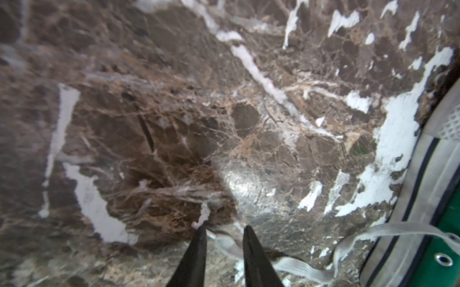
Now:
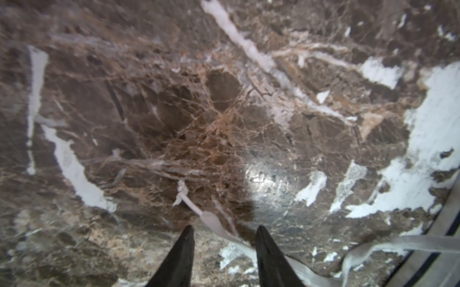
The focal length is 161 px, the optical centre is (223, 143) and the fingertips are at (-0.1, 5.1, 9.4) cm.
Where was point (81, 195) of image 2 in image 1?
[100, 232]
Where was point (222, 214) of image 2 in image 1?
[239, 229]
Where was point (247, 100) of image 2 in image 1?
[264, 127]
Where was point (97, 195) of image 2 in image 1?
[118, 229]
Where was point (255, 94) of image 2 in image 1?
[271, 121]
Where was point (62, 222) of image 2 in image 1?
[74, 264]
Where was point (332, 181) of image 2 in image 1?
[326, 188]
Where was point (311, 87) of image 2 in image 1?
[312, 114]
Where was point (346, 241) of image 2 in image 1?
[335, 236]
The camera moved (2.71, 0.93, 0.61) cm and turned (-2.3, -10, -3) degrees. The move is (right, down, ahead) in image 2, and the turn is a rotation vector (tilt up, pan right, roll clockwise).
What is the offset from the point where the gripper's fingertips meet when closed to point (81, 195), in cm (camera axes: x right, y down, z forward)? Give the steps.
In image 1: (100, 232)
Lens distortion: small
With the camera's turn undone = (100, 232) rotated by (2.3, 10, 3) degrees = (138, 210)
Parallax in x = 138 - 81 = 57 px
Pixels from centre = 138 - 223 = -85 px
Depth = (focal length * move right - pixels from centre * move ahead) / parallax = (161 * 2.71 - (-85) * 0.61) / 57 = (436.31 - (-51.85)) / 57 = 488.16 / 57 = 8.6 cm
Right of the camera ~ -7.6 cm
Down from the camera ~ 2.6 cm
From the fingertips = (right, down, depth) - fingertips = (-7.6, 2.6, 8.6) - (-0.1, 5.1, 9.4) = (-7.5, -2.5, -0.8) cm
Would the fingertips close on that exact spot? no
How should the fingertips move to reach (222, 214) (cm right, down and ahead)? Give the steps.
In image 1: (239, 229)
Lens distortion: small
With the camera's turn undone = (239, 229) rotated by (2.3, 10, 3) degrees = (263, 225)
Parallax in x = 263 - 222 = 41 px
Pixels from centre = 263 - 223 = 40 px
Depth = (focal length * move right - pixels from centre * move ahead) / parallax = (161 * 2.71 - 40 * 0.61) / 41 = (436.31 - 24.4) / 41 = 411.91 / 41 = 10.0 cm
Right of the camera ~ 0.0 cm
Down from the camera ~ 4.1 cm
From the fingertips = (right, down, depth) - fingertips = (0.0, 4.1, 10.0) - (-0.1, 5.1, 9.4) = (0.1, -1.0, 0.6) cm
Would the fingertips close on that exact spot? maybe
